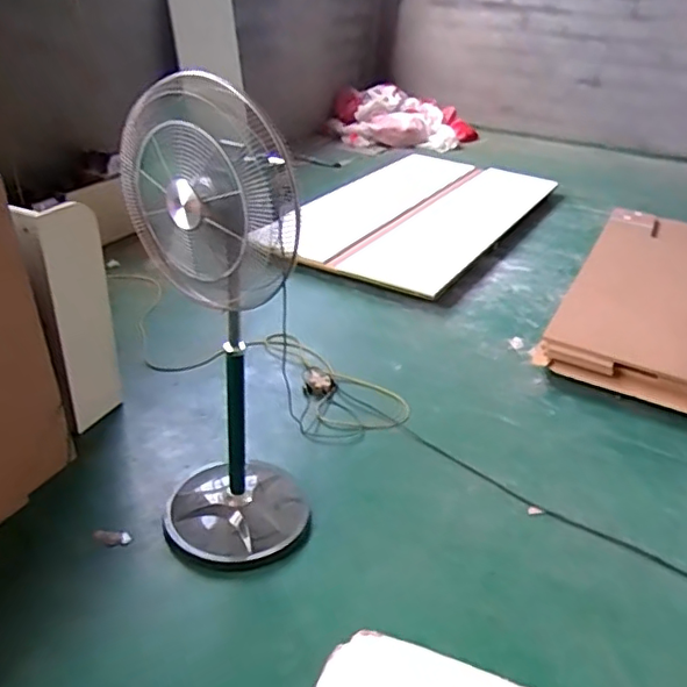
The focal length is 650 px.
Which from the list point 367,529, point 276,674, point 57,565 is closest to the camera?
point 276,674

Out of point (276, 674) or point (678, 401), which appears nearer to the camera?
point (276, 674)

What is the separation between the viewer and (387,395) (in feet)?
8.412

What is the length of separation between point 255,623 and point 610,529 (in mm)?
1148

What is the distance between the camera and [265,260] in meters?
1.392

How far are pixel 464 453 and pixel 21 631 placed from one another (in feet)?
4.984

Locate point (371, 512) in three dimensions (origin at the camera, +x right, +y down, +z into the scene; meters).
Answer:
(0.089, 0.538, 2.084)

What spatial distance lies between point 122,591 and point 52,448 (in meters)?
0.495

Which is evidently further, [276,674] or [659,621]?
[659,621]

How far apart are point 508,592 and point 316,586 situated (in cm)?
56.5

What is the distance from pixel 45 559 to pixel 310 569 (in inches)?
28.71

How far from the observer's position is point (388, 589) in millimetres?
1816

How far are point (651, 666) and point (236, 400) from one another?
133.9cm

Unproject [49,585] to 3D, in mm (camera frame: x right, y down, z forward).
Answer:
(-790, 649, 1754)

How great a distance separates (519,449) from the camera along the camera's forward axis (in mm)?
2437

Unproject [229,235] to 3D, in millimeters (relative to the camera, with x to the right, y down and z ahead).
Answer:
(-235, -224, 1350)

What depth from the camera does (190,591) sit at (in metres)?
1.790

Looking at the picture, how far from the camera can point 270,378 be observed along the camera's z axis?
261.7 centimetres

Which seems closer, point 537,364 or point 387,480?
point 387,480

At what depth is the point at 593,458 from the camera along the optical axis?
2.402m

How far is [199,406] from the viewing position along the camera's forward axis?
7.974 feet

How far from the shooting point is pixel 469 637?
5.898ft

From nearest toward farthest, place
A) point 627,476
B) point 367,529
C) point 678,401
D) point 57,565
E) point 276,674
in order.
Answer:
1. point 276,674
2. point 57,565
3. point 367,529
4. point 627,476
5. point 678,401
